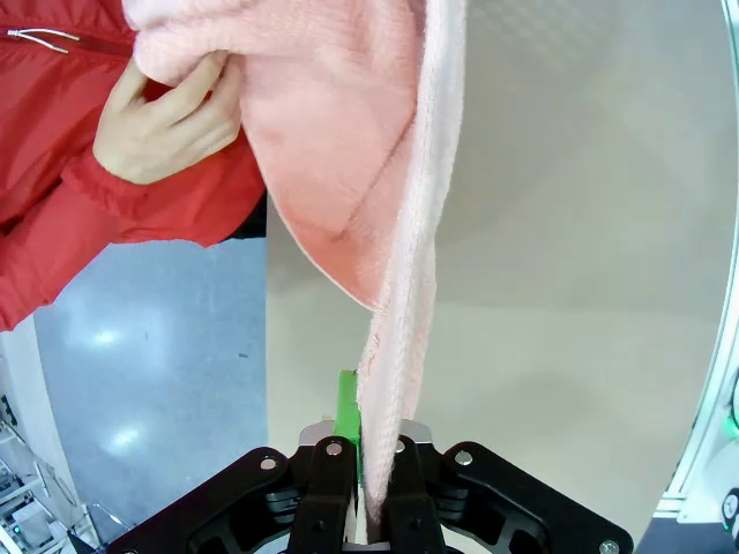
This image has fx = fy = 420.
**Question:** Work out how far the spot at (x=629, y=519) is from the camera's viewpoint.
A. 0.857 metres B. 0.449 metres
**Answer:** B

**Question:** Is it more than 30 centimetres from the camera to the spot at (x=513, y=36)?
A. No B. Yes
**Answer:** B

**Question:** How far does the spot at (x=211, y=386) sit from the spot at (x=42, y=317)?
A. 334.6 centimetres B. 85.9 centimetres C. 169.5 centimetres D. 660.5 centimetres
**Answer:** C

